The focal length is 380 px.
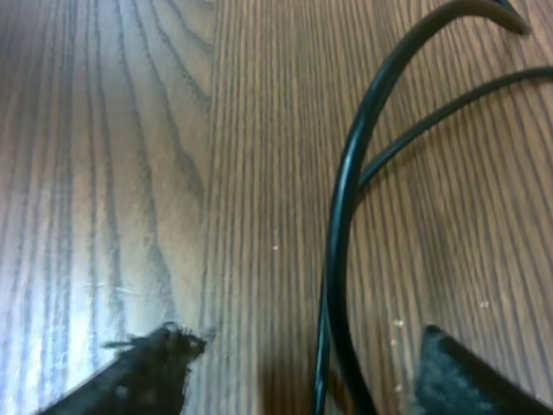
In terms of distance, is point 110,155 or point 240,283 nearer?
point 240,283

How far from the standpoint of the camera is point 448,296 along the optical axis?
5.00 inches

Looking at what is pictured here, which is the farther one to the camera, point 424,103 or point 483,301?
point 424,103

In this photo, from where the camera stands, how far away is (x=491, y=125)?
0.153 m

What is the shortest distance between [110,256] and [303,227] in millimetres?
75

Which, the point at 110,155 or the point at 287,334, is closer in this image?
the point at 287,334

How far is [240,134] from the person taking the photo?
0.165 meters

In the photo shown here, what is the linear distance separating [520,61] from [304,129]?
0.355 feet

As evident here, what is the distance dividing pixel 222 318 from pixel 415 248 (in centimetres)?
7.4

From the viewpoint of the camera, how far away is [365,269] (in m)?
0.134

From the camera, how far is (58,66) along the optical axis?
7.60 inches

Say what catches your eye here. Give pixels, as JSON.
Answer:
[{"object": "cable", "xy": [339, 231]}]

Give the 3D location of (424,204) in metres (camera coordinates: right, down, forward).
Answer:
(0.058, -0.001, 0.142)

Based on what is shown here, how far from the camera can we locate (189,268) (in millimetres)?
143

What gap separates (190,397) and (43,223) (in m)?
0.092

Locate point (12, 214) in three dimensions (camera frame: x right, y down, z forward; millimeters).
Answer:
(-107, 3, 160)

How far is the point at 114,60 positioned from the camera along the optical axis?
19.1 cm

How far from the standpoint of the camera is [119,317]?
0.138 metres
